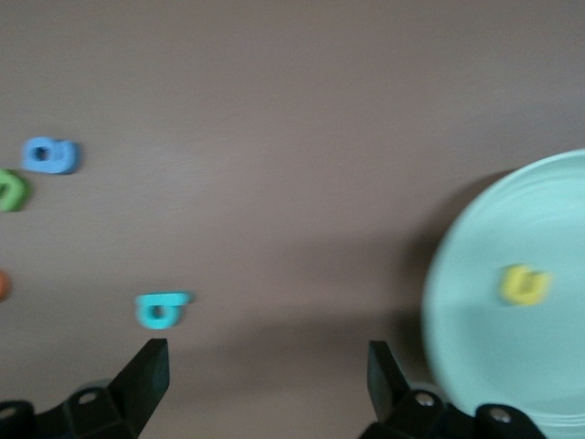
Estimate depth: the blue plate at (505, 304). Use m.
=> about 0.236 meters
